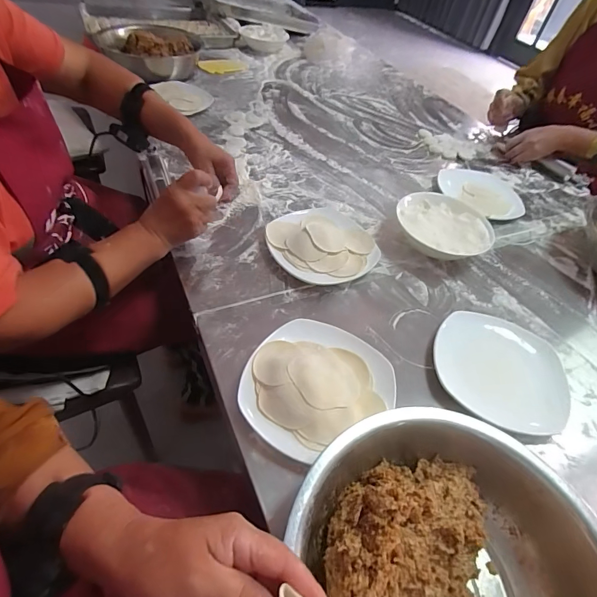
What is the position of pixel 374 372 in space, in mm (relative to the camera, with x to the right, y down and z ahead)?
(97, 95, 478)

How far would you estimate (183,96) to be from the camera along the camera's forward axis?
958 mm

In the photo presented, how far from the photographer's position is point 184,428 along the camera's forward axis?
1.023 meters

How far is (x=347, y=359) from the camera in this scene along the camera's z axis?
48.5 centimetres

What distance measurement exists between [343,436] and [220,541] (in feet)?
0.497

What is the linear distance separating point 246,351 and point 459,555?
312 millimetres

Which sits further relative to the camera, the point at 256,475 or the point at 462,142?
the point at 462,142

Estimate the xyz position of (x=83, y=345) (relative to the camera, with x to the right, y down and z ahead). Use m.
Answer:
(-0.322, 0.070, 0.559)

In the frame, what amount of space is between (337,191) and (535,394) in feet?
1.649

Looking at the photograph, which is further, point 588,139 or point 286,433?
point 588,139

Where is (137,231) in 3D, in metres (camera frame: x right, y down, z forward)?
(-0.229, -0.095, 0.532)

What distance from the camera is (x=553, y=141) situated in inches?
34.80

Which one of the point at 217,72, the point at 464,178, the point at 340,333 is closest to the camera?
the point at 340,333

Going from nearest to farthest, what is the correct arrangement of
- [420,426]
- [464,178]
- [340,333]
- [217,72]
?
[420,426] < [340,333] < [464,178] < [217,72]

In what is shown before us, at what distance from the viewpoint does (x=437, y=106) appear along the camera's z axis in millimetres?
1206

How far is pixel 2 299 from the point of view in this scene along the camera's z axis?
0.386 metres

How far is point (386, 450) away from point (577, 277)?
1.794ft

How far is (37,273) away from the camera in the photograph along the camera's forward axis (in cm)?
44.6

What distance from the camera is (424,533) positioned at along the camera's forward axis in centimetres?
32.8

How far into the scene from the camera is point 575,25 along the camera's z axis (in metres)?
0.911

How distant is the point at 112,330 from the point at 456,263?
58.1cm

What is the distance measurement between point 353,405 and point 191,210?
1.125 ft
